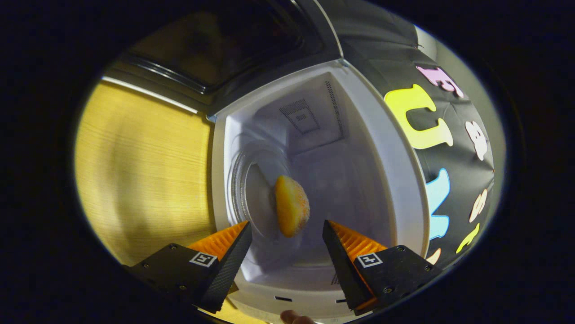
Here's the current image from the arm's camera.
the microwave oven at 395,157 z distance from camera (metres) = 0.087
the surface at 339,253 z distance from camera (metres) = 0.088
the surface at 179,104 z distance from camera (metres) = 0.145
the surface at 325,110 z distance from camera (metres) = 0.237
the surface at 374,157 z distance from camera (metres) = 0.104
